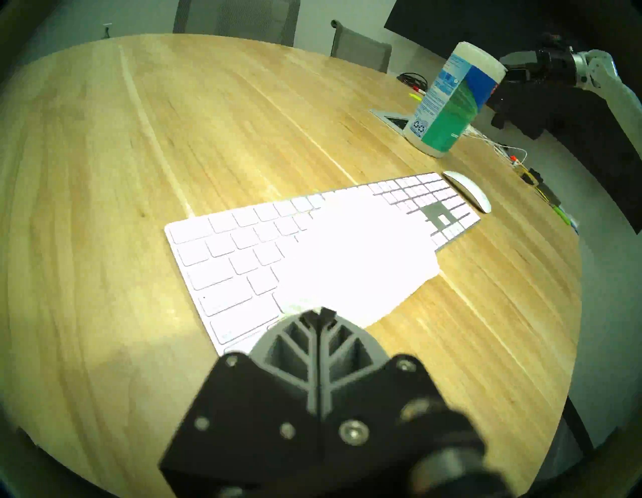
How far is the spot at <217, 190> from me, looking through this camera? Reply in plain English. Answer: Seen from the camera, the spot at <217, 190> lies at a depth of 21.2 cm.
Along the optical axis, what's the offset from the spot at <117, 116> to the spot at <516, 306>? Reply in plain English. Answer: Relative to the spot at <117, 116>, the spot at <516, 306> is further back by 4.2 cm.
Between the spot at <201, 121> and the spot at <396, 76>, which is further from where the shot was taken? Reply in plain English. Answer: Looking at the spot at <396, 76> and the spot at <201, 121>, the one further back is the spot at <396, 76>.
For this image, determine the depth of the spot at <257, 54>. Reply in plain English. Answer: From the viewpoint of this photo, the spot at <257, 54> is 56.5 cm away.
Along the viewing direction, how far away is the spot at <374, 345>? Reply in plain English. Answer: The distance between the lens and the spot at <374, 345> is 9.0 cm.
